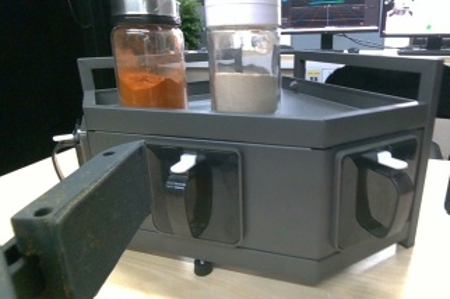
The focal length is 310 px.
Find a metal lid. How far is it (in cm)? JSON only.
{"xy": [148, 7], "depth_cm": 25.3}
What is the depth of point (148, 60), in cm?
25.8
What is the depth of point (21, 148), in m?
1.34
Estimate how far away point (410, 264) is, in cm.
23.7
